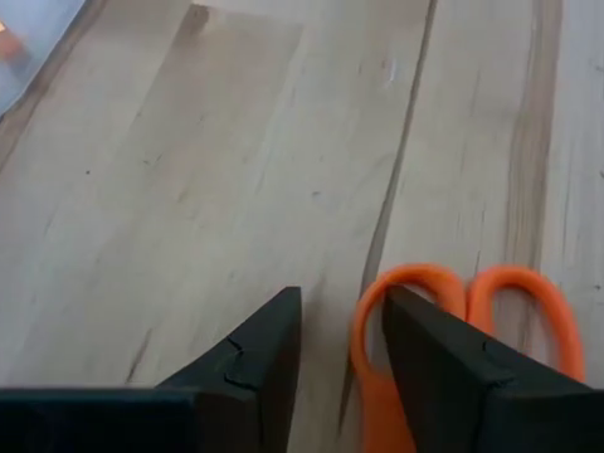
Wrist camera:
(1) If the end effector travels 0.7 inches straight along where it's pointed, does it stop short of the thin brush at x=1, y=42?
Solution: yes
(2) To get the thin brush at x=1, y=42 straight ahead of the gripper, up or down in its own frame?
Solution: up
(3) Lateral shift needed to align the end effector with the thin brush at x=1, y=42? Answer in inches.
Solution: left: 4.3 inches
